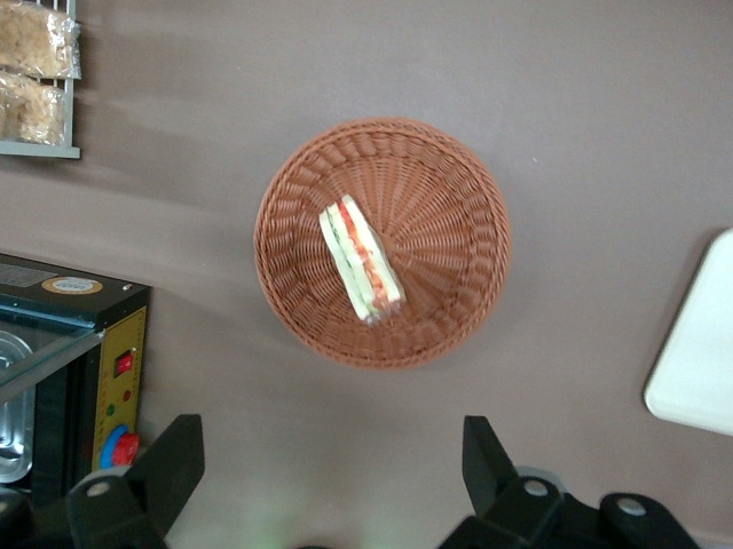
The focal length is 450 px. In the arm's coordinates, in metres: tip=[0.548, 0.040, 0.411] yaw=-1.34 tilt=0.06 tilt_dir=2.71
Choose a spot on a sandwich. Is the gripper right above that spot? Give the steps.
Sandwich: pixel (361, 257)
Going straight down, the gripper lands at: (367, 267)
Gap right in the picture ≈ -0.006 m
Gap up in the picture ≈ 0.009 m
Picture right, in the arm's axes = (cos(yaw), sin(yaw)) = (cos(-1.34), sin(-1.34)) = (0.229, -0.973)
Picture up, in the arm's axes = (-sin(yaw), cos(yaw)) = (0.973, 0.229)
Move = gap right × picture right + gap up × picture up = -0.006 × (0.229, -0.973) + 0.009 × (0.973, 0.229) = (0.007, 0.008) m
Goal = tip + move = (0.548, 0.040) + (0.007, 0.008) = (0.555, 0.048) m
Length of the move = √(0.007² + 0.008²) = 0.011 m
Lined up (within 0.02 m)? 0.011 < 0.02, so yes
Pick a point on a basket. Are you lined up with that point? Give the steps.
Basket: pixel (458, 229)
Going straight down, the gripper lands at: (367, 267)
Gap right in the picture ≈ 0.109 m
Gap up in the picture ≈ 0.031 m
Picture right, in the arm's axes = (cos(yaw), sin(yaw)) = (cos(-1.34), sin(-1.34)) = (0.229, -0.973)
Picture up, in the arm's axes = (-sin(yaw), cos(yaw)) = (0.973, 0.229)
Move = gap right × picture right + gap up × picture up = 0.109 × (0.229, -0.973) + 0.031 × (0.973, 0.229) = (0.055, -0.099) m
Goal = tip + move = (0.548, 0.040) + (0.055, -0.099) = (0.603, -0.059) m
Length of the move = √(0.055² + (-0.099)²) = 0.113 m
Lined up (within 0.02 m)? 0.113 ≥ 0.02, so no
